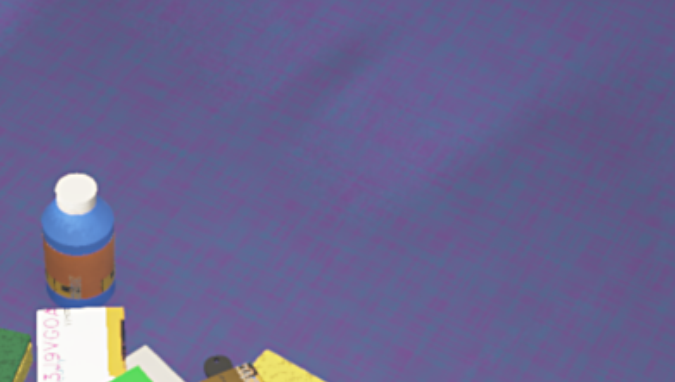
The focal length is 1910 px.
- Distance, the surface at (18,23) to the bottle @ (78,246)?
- roughly 0.35 meters
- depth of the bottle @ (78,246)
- Approximately 1.45 meters.
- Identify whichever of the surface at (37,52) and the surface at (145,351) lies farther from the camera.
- The surface at (37,52) is further.
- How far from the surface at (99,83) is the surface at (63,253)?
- That's roughly 0.27 meters.
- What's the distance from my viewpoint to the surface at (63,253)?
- 1.45 meters.
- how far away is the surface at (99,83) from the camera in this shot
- I'd say 1.68 meters.
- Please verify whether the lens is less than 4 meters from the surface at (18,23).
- Yes
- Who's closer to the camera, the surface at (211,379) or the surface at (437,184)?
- That's the surface at (211,379).
